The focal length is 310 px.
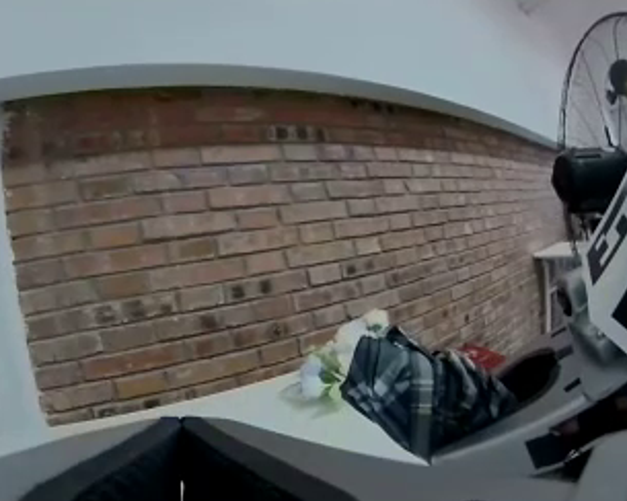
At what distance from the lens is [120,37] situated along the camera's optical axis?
48.5 cm

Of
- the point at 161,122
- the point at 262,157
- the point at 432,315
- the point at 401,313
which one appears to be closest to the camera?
the point at 161,122

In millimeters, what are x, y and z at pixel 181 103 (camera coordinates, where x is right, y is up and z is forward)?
(-308, 388, 709)

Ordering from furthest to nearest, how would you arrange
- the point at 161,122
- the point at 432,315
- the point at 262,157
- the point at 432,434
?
the point at 432,315 > the point at 262,157 > the point at 161,122 > the point at 432,434

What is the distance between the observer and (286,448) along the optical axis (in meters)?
0.08

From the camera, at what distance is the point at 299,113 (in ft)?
3.04

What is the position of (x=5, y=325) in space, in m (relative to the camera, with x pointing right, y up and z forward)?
(-0.558, -0.144, 0.372)

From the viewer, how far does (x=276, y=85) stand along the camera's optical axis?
799 millimetres

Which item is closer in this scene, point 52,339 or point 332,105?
point 52,339

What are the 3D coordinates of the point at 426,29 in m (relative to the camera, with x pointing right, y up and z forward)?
(0.519, 0.866, 1.197)

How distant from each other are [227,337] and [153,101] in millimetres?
629

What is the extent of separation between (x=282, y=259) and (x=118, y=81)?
0.60 metres

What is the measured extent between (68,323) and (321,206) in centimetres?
74.1

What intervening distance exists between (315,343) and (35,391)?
73.1cm

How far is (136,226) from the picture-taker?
0.61 meters

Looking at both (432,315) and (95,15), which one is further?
(432,315)

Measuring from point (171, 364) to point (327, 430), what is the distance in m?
0.42

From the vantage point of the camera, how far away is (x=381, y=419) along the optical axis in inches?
7.85

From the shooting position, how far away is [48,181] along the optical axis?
1.633 feet

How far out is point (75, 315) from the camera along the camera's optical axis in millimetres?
512

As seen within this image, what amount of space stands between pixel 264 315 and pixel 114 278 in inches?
15.36

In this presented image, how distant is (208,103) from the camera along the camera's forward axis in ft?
2.48
